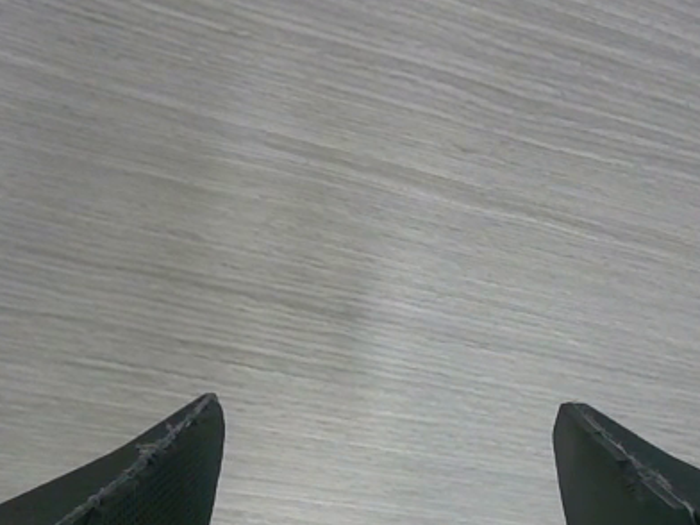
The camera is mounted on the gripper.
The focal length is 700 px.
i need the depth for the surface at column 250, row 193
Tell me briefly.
The depth is 310 mm.
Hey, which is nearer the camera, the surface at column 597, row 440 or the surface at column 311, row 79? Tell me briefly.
The surface at column 597, row 440, it seems.
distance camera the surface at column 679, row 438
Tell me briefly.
Close to 339 mm.
